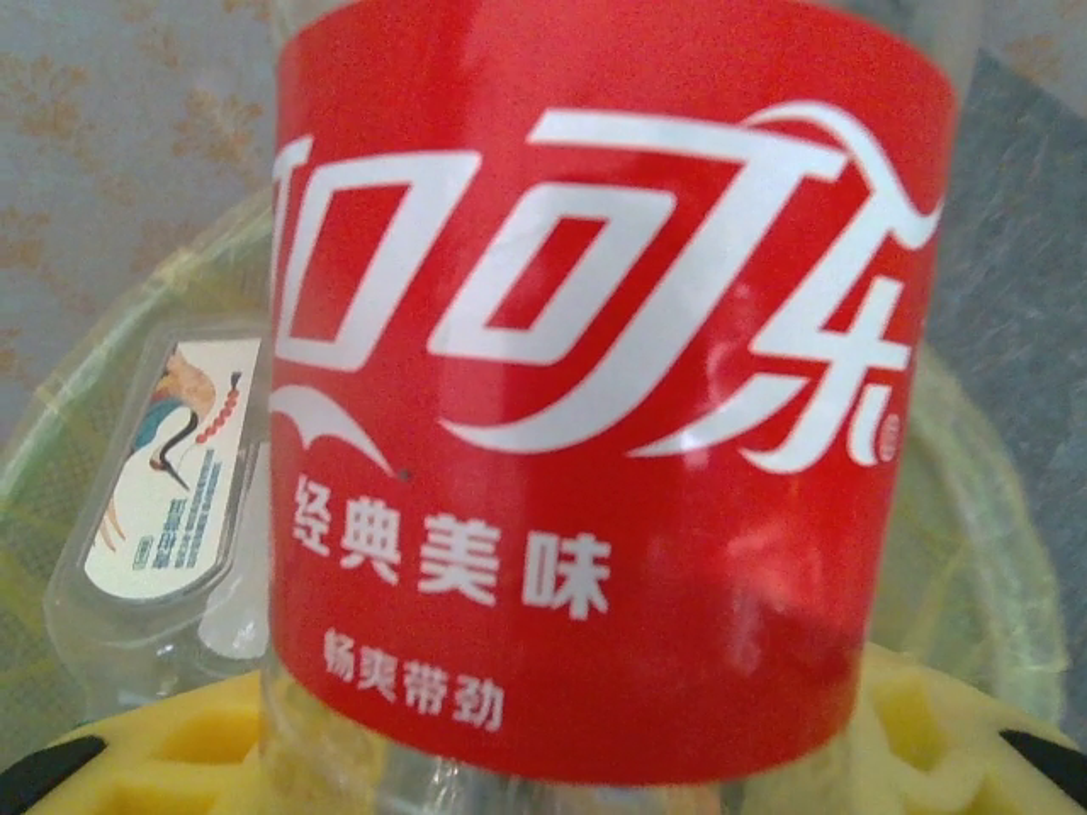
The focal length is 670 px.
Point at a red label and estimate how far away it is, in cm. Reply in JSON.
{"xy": [605, 247], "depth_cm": 5.0}
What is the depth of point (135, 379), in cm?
20.3
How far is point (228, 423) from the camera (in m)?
0.177
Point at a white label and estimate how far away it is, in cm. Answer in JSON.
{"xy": [157, 544], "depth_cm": 15.8}
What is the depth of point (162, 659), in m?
0.152
